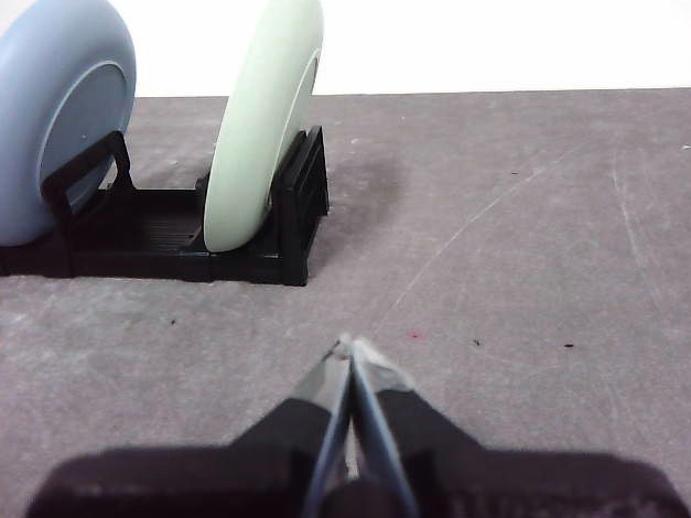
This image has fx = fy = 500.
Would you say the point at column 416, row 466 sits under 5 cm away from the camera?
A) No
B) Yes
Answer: A)
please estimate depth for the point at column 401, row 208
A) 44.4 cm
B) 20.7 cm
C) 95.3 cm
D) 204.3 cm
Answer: A)
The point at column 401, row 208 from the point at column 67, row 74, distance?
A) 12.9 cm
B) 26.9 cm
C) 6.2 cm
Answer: B)
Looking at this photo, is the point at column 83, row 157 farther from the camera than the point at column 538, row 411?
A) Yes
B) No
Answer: A)
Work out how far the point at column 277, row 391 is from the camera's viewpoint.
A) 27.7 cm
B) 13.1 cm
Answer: A)
